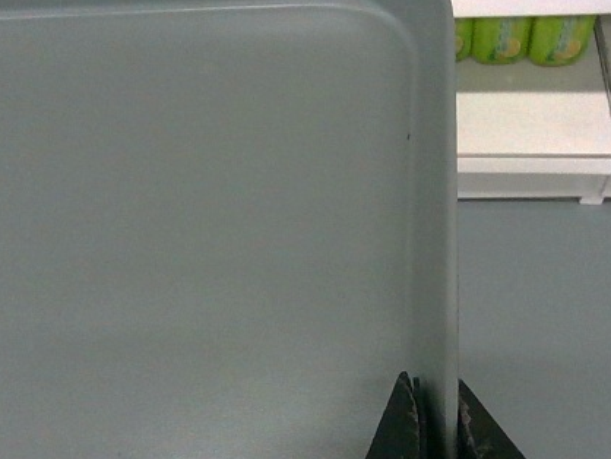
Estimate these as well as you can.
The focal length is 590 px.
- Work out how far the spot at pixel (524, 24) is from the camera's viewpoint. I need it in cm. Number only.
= 96.4
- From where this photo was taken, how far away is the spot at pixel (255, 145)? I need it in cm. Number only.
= 13.6
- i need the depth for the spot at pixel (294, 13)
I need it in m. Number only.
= 0.155
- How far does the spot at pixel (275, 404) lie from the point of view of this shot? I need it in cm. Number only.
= 10.4
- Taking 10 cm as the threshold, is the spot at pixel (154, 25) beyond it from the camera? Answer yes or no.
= Yes.
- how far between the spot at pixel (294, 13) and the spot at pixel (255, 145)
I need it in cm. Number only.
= 4.2
